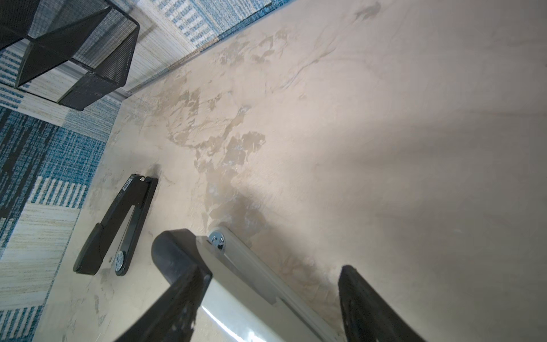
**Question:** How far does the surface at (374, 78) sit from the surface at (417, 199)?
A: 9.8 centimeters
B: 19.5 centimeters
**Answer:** A

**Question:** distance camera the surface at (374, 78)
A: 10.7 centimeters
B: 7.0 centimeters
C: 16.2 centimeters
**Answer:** C

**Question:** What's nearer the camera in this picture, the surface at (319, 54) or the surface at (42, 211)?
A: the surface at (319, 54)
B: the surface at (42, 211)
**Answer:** A

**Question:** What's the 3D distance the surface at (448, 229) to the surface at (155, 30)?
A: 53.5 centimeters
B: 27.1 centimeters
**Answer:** A

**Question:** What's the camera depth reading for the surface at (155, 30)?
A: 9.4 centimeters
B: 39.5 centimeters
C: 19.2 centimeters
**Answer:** B

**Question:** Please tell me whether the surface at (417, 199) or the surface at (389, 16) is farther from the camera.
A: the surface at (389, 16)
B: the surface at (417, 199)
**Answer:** A

